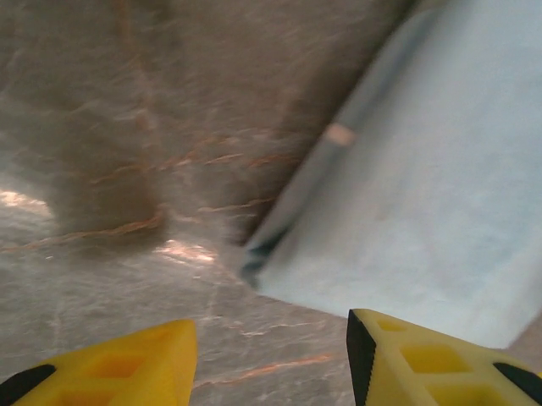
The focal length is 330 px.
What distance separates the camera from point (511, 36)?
107mm

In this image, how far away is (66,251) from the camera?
94 mm

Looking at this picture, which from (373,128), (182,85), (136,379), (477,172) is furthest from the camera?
(477,172)

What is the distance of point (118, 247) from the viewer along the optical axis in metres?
0.100

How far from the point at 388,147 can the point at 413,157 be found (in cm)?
1.2

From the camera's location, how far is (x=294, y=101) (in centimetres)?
9.9

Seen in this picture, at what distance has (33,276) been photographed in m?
0.094

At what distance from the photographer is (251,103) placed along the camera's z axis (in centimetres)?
9.4

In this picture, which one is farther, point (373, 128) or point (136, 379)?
point (373, 128)

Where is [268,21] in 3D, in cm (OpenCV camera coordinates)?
(0.0, -4.7, 8.5)

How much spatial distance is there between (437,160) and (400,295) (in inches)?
2.31

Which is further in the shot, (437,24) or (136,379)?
(437,24)

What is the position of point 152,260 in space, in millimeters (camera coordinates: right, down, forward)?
(-37, 18, 107)

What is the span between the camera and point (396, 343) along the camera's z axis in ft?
0.233

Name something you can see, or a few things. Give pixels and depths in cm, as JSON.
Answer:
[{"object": "t-shirt", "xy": [423, 194], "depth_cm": 12.3}]

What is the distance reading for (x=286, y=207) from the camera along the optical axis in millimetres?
114

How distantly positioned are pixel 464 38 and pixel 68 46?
109mm

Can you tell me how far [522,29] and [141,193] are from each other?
0.427 feet
